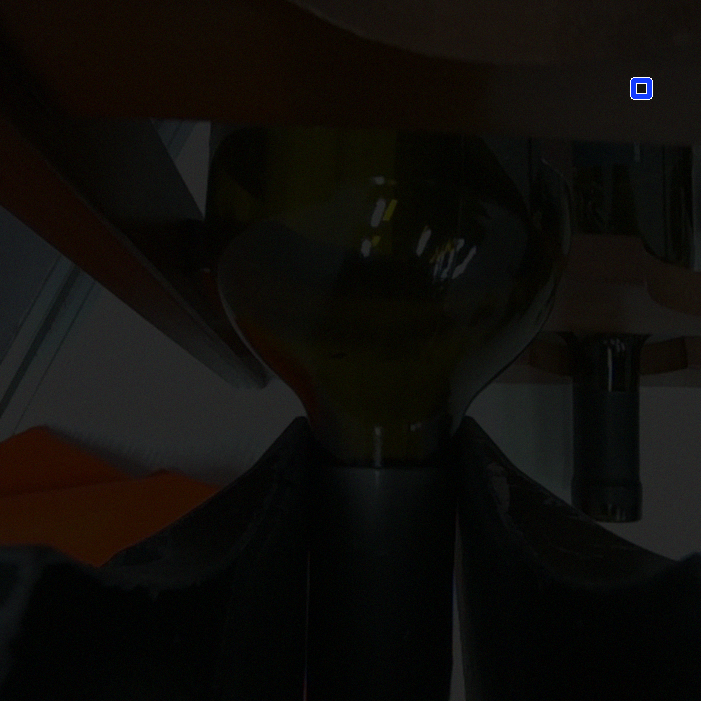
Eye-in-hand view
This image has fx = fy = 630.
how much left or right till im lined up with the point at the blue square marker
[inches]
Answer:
right by 1.3
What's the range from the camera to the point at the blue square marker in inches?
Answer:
3.1
